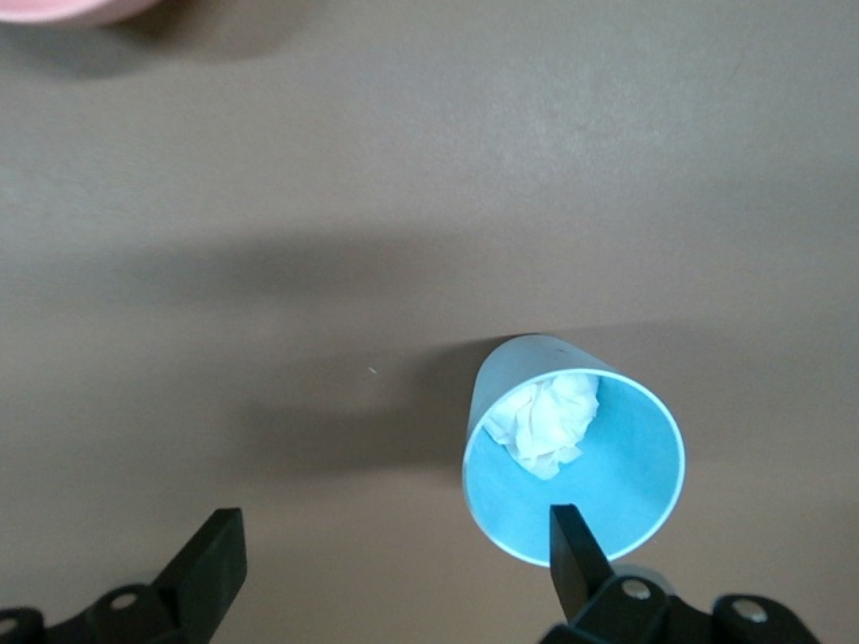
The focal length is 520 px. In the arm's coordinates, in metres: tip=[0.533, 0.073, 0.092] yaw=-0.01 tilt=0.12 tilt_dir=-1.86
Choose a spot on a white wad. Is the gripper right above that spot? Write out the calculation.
White wad: at (575, 450)
Spot straight below the gripper: (414, 403)
Offset right in the picture ≈ 0.072 m
Offset up in the picture ≈ -0.012 m
Picture right, in the arm's axes = (cos(yaw), sin(yaw)) = (cos(-0.01), sin(-0.01)) = (1.000, -0.010)
Picture up, in the arm's axes = (-sin(yaw), cos(yaw)) = (0.010, 1.000)
Move = offset right × picture right + offset up × picture up = 0.072 × (1.000, -0.010) + (-0.012) × (0.010, 1.000) = (0.072, -0.013) m
Goal = tip + move = (0.533, 0.073) + (0.072, -0.013) = (0.605, 0.060) m
Length of the move = √(0.072² + (-0.013)²) = 0.073 m
Lined up (within 0.02 m)? 0.073 ≥ 0.02, so no
